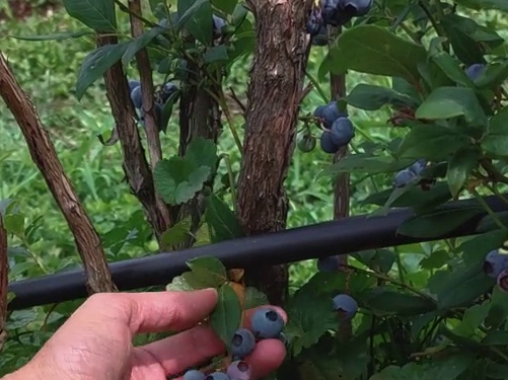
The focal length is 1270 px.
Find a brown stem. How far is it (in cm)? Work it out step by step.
Pixel: (135, 147)
Edges: (100, 38), (163, 248)
Size in pixels = √((163 − 100)² + (248 − 38)²) = 219 px
Physical size ≈ 15.1 cm
Distance from the camera = focal length × physical size / size in pixels = 1270 × 15.1 / 219 = 87.6 cm
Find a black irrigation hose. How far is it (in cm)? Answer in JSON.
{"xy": [252, 250], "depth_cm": 79.7}
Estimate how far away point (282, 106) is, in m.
0.767
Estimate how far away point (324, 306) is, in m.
0.818
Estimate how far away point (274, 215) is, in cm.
82.3
